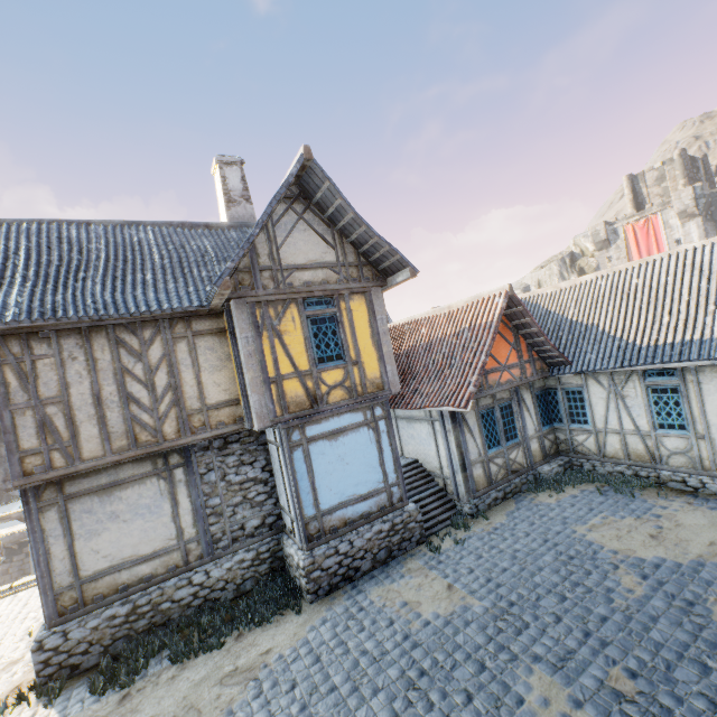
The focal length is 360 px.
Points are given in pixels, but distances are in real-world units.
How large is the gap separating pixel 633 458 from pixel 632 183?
44419 millimetres

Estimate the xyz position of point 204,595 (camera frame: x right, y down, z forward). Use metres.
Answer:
(-3.60, 5.53, 8.37)

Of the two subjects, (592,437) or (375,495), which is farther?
(592,437)

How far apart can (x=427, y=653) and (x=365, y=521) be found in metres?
3.24

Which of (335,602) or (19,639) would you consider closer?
(335,602)

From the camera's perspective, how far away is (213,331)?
28.4ft

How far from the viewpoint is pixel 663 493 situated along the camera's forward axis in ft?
31.4

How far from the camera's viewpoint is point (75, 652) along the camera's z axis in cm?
719

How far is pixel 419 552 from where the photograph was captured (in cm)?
908

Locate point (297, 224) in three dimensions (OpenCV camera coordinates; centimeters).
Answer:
(-154, -338, 904)

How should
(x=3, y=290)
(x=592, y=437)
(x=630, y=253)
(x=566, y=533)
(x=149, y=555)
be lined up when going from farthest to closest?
(x=630, y=253)
(x=592, y=437)
(x=566, y=533)
(x=149, y=555)
(x=3, y=290)

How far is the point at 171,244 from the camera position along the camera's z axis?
966cm

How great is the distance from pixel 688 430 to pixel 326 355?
9.68 m

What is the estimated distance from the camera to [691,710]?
4445 mm

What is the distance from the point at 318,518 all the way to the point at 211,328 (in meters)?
5.20

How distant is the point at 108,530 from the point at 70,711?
9.58ft

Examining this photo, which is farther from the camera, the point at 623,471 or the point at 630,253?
the point at 630,253

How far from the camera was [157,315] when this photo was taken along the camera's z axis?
7.98m

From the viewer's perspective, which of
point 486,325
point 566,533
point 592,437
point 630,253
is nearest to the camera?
point 566,533

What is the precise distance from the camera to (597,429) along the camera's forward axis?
1137cm

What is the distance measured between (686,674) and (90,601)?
1048 cm

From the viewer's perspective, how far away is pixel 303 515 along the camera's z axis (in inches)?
327

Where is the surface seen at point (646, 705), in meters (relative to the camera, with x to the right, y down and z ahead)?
(3.71, 4.46, 4.61)
